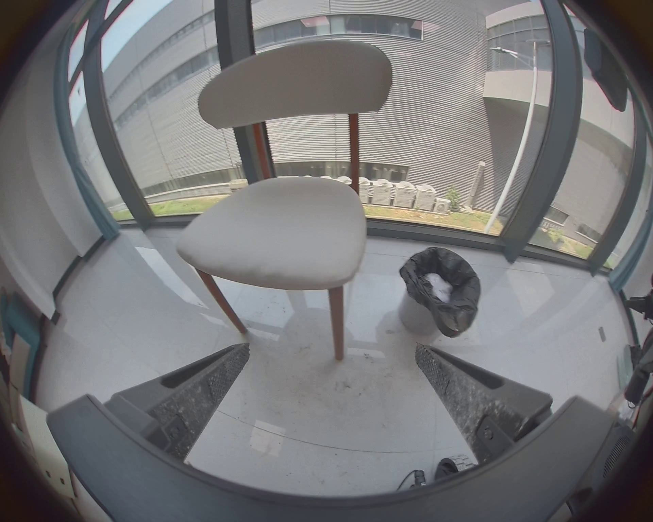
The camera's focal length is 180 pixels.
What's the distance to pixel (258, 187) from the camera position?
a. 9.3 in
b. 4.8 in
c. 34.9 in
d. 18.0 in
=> d. 18.0 in
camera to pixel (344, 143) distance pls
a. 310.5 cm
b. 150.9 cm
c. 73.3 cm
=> c. 73.3 cm
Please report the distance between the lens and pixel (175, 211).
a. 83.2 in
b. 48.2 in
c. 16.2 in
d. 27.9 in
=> b. 48.2 in
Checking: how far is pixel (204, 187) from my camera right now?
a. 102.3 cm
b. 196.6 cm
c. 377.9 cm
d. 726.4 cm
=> a. 102.3 cm
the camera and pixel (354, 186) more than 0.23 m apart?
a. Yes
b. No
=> a. Yes
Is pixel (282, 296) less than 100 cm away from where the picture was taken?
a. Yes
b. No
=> a. Yes
